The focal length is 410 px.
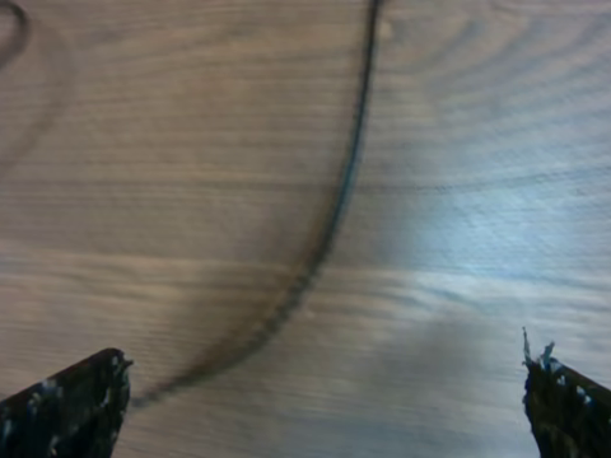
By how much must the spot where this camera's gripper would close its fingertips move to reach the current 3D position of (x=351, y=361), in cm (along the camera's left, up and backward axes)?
(-1.7, -2.9, -10.1)

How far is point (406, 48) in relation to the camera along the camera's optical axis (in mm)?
202

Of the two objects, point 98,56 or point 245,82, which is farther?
point 98,56

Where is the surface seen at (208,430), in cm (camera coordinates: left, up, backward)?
(4.8, -10.1, -20.9)

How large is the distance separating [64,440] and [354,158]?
16.0cm

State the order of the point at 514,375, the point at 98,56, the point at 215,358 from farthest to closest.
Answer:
the point at 98,56 → the point at 215,358 → the point at 514,375

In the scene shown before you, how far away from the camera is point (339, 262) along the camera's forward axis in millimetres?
201

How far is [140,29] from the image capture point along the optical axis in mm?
235

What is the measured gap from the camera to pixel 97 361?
0.287 ft

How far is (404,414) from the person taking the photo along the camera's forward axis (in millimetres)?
189

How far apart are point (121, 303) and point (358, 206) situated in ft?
0.44

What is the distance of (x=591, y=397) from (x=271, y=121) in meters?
0.18

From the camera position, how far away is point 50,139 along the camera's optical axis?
0.24 m

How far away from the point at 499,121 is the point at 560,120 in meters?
0.03

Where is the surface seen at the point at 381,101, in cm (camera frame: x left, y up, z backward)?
(-3.8, 6.3, -20.2)

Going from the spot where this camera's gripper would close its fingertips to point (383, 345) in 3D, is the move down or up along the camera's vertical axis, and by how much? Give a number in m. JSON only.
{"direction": "down", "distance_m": 0.021}

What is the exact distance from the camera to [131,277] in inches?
8.84

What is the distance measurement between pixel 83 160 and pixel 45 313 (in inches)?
3.39

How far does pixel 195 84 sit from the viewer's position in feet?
0.74

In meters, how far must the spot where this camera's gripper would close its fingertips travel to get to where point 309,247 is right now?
0.11

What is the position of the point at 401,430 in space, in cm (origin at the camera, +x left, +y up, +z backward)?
(-4.5, -9.4, -18.8)

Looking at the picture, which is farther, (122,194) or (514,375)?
(122,194)

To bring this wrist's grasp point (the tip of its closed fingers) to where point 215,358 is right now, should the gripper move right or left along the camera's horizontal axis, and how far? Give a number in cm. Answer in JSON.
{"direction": "left", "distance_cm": 5.0}

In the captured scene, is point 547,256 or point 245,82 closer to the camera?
point 547,256

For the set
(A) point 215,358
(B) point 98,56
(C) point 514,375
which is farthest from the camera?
(B) point 98,56

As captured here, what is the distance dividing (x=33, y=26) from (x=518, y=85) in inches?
10.69

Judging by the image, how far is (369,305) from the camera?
0.643 ft
